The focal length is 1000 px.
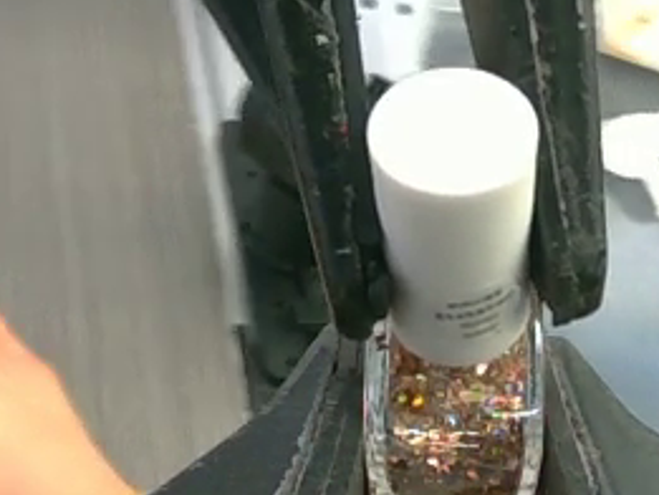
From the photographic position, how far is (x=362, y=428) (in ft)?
0.386

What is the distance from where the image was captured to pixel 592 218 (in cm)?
9.7

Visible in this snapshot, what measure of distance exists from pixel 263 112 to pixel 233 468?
16.06 inches

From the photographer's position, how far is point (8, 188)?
0.593m

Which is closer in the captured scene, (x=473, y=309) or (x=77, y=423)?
(x=473, y=309)

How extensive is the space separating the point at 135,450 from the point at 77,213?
0.511ft

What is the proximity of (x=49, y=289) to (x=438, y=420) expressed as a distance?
47.2 centimetres

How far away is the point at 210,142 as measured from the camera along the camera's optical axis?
0.657m

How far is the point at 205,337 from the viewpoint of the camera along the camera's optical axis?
0.558m

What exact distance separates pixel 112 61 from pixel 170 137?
0.076 meters

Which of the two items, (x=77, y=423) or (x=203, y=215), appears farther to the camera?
(x=203, y=215)

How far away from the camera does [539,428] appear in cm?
10.5

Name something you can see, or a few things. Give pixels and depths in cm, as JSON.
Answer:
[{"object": "white cap", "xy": [450, 185], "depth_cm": 8.4}, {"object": "nail polish bottle", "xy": [450, 463], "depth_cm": 11.2}]

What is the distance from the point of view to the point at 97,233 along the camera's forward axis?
1.925ft

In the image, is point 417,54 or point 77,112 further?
point 77,112

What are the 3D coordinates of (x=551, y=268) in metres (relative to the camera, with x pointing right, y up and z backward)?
(0.022, -0.002, -0.098)

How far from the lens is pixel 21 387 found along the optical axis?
481mm

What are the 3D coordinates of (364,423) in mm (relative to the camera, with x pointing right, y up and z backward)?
(4, -20, -114)
